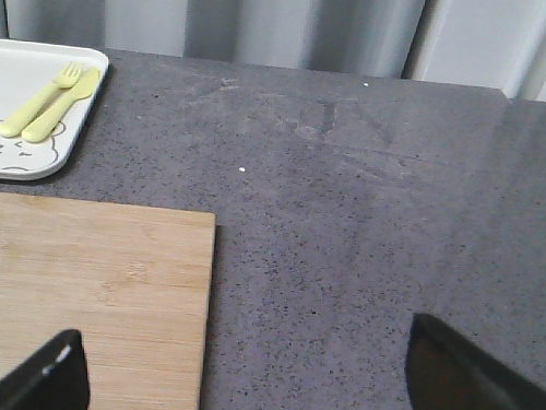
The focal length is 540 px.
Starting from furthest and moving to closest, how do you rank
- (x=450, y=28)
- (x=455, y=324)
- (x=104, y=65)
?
(x=450, y=28) → (x=104, y=65) → (x=455, y=324)

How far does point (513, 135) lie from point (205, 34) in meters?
0.407

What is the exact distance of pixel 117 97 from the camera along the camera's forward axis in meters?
0.605

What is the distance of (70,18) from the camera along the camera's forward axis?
28.23 inches

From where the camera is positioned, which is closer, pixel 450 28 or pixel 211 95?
pixel 211 95

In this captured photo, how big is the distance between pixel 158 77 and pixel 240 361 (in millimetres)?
418

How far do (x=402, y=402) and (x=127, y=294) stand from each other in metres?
0.193

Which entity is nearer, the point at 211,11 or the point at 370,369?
the point at 370,369

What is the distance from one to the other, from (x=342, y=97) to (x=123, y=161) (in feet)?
0.979

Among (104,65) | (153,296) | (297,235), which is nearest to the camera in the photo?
(153,296)

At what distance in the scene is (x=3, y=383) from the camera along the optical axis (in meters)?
0.088

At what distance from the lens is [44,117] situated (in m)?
0.532

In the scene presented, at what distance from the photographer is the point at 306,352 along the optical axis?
1.200 feet

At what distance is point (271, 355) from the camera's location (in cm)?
35.9

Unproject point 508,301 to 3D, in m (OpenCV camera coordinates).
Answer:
(0.183, 0.075, 0.434)

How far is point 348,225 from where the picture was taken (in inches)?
18.96

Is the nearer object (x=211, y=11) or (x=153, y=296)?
(x=153, y=296)

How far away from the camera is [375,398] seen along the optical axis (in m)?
0.346

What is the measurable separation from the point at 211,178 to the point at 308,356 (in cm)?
20.9

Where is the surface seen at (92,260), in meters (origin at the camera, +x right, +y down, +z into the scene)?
(-0.130, 0.040, 0.381)

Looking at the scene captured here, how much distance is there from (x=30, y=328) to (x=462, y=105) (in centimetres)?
57.7

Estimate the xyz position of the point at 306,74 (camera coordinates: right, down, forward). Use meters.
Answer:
(0.043, -0.171, 0.717)

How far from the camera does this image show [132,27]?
723 millimetres
